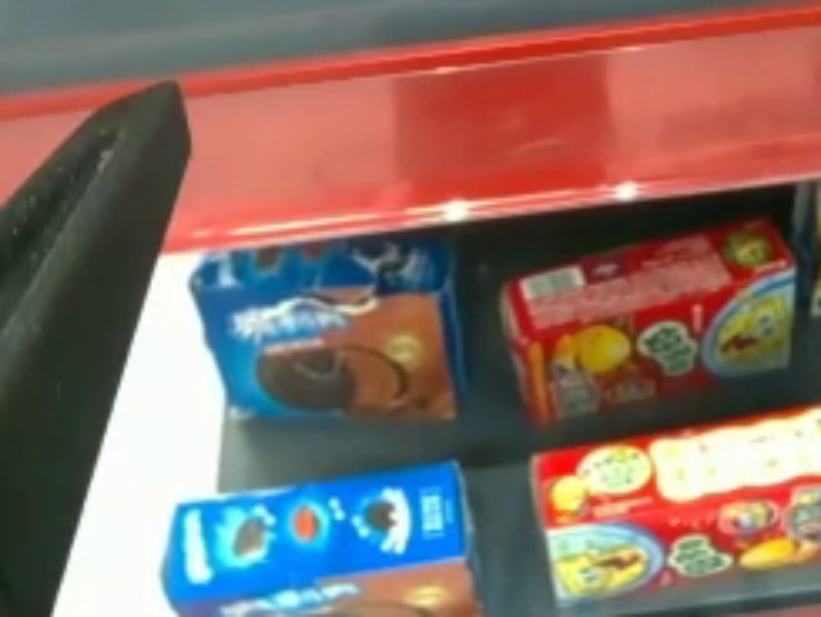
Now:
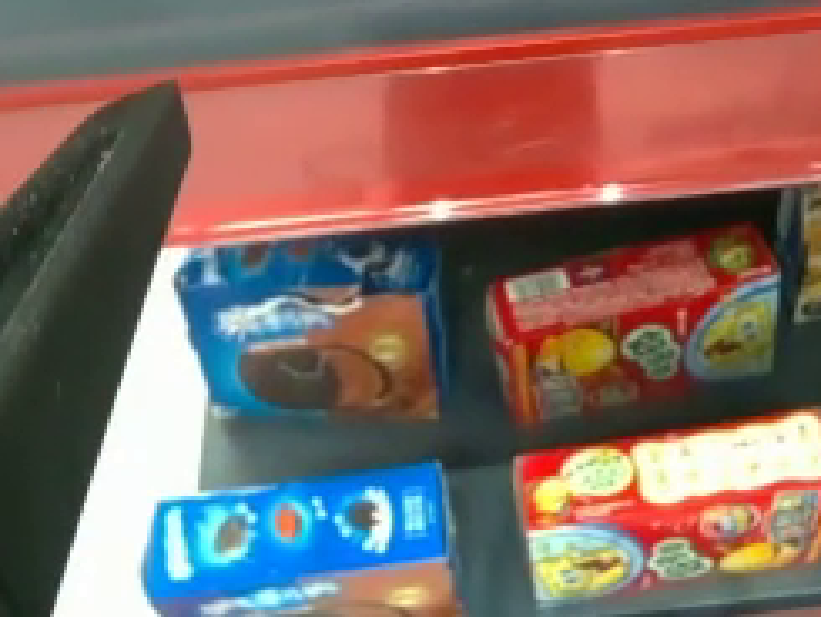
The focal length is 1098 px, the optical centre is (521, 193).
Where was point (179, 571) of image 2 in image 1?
[199, 574]
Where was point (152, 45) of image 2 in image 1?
[159, 50]
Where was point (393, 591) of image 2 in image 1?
[412, 591]
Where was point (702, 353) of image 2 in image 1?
[718, 349]
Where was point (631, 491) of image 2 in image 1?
[649, 488]
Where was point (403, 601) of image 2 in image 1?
[423, 601]
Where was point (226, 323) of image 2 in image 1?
[241, 325]
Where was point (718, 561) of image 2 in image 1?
[738, 558]
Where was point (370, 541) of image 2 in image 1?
[388, 542]
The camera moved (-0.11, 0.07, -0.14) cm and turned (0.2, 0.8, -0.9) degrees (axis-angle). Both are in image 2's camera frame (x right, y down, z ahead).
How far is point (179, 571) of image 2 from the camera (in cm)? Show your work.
Match in image 1: (199, 574)
Lens distortion: small
Without the rotation = (199, 574) rotated by (-0.2, -0.8, 0.9) degrees = (176, 575)
Parallax in y = 575 − 571 = 4 px, too small to triangulate
Estimated depth ≈ 47.2 cm
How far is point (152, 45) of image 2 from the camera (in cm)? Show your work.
Match in image 1: (159, 50)
Lens distortion: small
Without the rotation = (159, 50) rotated by (-0.2, -0.8, 0.9) degrees = (144, 47)
Parallax in x = 144 − 152 = -8 px, too small to triangulate
Estimated depth ≈ 22.9 cm
